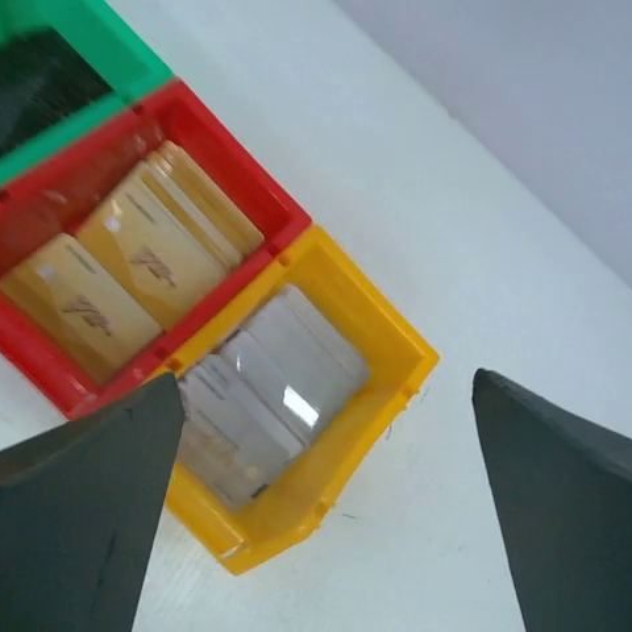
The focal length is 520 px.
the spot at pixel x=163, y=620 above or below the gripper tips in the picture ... below
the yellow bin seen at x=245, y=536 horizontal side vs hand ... left
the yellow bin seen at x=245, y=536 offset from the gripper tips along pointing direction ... 1 cm
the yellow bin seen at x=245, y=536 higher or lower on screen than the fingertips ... lower
